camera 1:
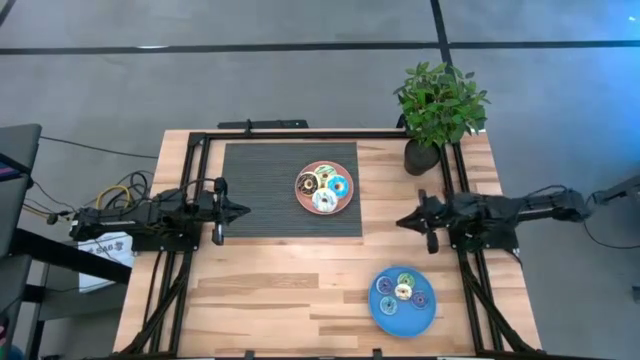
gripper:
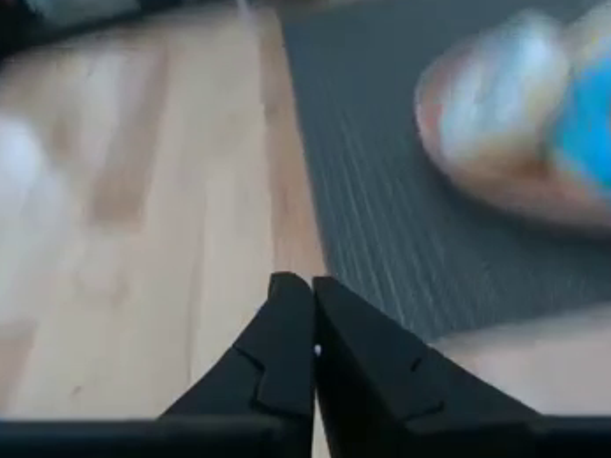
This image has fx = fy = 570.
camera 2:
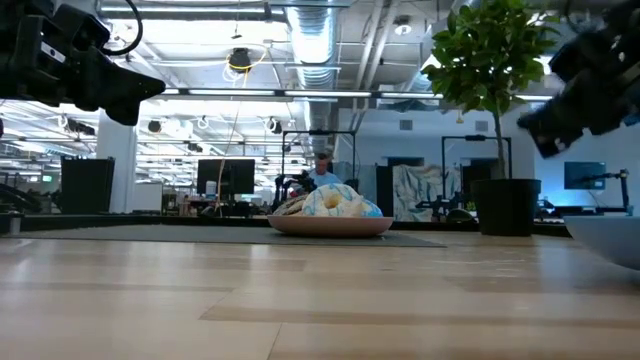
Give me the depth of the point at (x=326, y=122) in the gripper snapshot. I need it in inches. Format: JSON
{"estimate_in": 16.2}
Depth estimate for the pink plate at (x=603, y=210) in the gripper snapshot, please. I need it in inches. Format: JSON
{"estimate_in": 10.4}
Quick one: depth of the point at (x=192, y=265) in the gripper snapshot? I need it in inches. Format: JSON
{"estimate_in": 12.8}
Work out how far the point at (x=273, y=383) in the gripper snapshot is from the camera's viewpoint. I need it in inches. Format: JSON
{"estimate_in": 2.6}
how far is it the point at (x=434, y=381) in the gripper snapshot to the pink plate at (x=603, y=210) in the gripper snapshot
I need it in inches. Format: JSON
{"estimate_in": 9.1}
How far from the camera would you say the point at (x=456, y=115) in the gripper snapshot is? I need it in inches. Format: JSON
{"estimate_in": 12.3}
